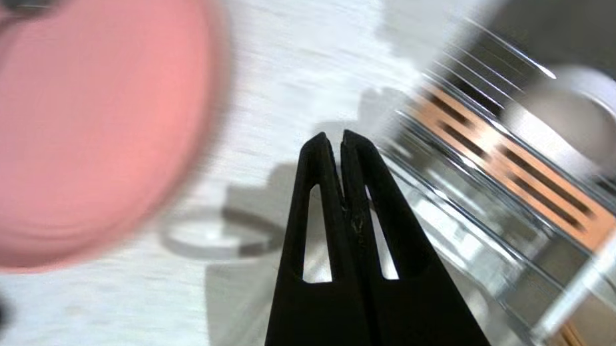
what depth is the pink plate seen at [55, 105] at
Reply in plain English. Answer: The camera is 237 mm from the pink plate seen at [55, 105].
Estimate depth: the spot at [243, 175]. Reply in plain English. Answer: I'd say 215 mm.
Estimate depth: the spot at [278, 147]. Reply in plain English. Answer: Maybe 213 mm.
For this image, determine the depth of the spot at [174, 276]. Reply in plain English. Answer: About 222 mm.
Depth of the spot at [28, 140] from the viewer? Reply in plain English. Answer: Roughly 239 mm from the viewpoint.
